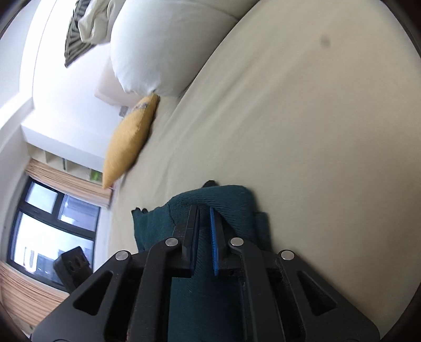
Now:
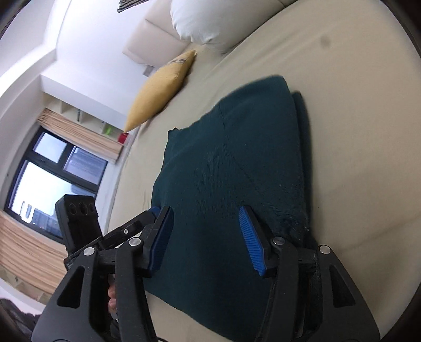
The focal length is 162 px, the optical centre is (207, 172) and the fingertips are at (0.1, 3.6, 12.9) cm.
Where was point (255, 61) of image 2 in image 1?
[203, 120]
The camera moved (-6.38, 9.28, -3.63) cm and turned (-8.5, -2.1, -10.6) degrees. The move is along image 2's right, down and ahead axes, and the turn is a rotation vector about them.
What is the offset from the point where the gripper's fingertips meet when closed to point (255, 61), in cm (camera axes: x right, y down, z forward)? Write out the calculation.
Same point in image 1: (203, 120)
Lens distortion: too large to triangulate
Depth ~ 21.1 cm
Right of the camera ~ 8.0 cm
Down from the camera ~ -18.0 cm
Offset = (right, down, depth) - fingertips = (8.0, -18.0, 21.1) - (0.1, 3.6, 12.9) = (7.9, -21.6, 8.2) cm
Would closing now pinch that exact spot? no
